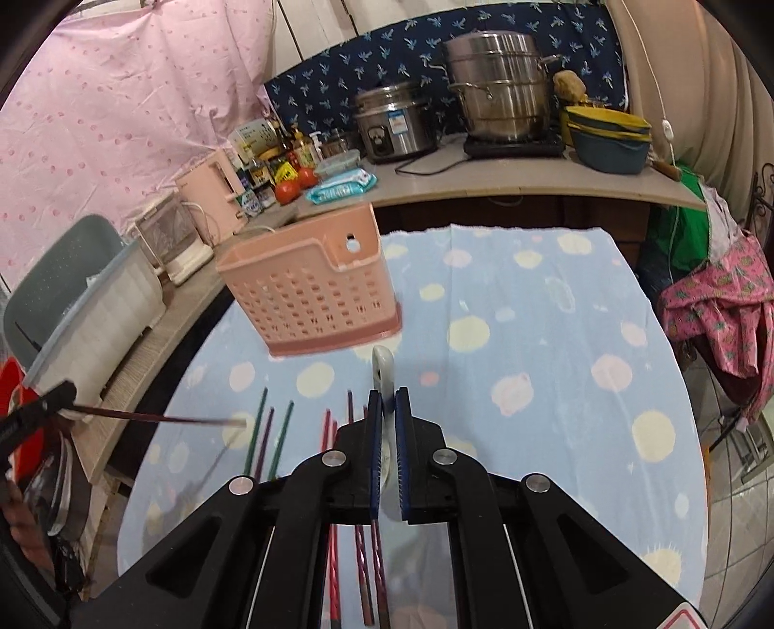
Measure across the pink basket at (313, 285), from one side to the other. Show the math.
Real size ≈ 16.0 cm
Edge pixels: (291, 225), (325, 350)
Apparent size = sqrt((325 - 291)^2 + (350 - 225)^2) = 130 px
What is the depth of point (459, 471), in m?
0.068
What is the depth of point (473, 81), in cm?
55.0
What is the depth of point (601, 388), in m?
0.235
